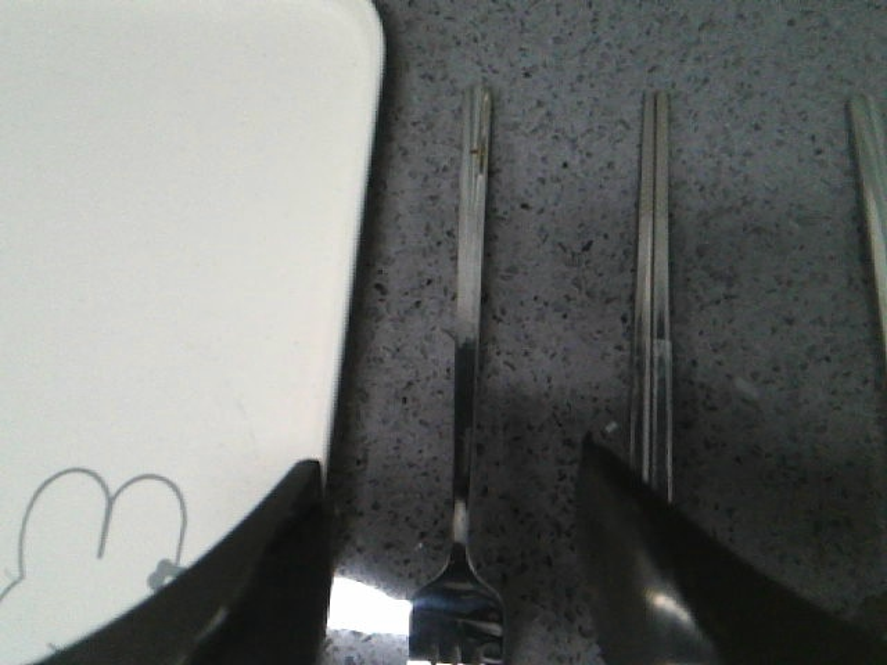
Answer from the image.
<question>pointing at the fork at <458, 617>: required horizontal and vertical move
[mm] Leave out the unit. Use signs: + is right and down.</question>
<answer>(1, 57)</answer>
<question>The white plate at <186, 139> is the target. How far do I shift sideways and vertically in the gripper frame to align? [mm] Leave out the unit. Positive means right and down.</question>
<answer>(-82, -48)</answer>
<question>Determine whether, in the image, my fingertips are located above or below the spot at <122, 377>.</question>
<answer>below</answer>
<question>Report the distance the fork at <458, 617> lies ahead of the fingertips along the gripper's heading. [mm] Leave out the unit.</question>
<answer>34</answer>
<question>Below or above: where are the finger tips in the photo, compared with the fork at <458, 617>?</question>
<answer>above</answer>
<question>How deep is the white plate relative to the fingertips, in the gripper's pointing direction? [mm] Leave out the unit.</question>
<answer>120</answer>
